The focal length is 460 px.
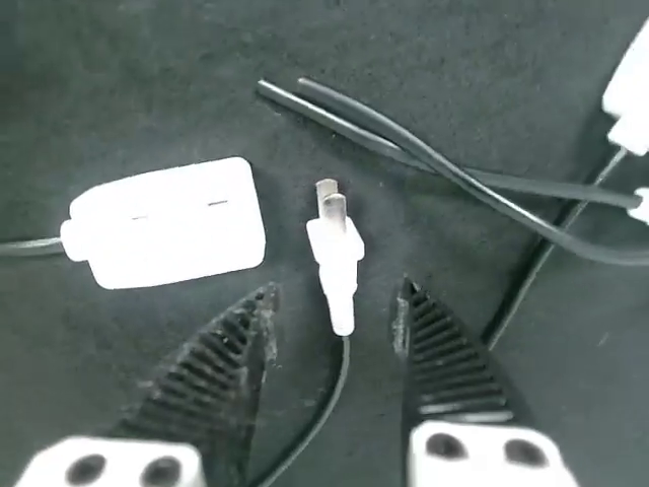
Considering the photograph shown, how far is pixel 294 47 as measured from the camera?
0.430 feet

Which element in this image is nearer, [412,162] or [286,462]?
[412,162]

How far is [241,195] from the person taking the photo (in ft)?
0.418

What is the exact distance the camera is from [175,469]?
0.073 meters

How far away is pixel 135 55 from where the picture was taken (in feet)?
0.417

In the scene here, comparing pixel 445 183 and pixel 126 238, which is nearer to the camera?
pixel 126 238

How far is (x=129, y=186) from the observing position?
13.3cm

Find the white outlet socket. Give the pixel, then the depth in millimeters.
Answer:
[166, 220], 126 millimeters

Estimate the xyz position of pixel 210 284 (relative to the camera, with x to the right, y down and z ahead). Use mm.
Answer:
(-36, 16, 154)

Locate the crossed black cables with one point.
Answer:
(426, 156)

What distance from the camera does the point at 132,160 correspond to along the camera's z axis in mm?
137

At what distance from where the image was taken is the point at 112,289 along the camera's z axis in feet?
0.495

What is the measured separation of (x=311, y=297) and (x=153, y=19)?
9.7cm

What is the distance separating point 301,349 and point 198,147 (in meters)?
0.080

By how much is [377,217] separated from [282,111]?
0.046m

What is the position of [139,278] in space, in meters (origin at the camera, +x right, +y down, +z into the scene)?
(-0.051, 0.012, 0.131)

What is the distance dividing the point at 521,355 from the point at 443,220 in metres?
0.068

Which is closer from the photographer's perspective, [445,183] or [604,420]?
[445,183]

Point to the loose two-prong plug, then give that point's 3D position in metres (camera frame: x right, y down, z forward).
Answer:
(335, 248), at (0.005, 0.003, 0.142)

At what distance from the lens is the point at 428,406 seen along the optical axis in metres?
0.087
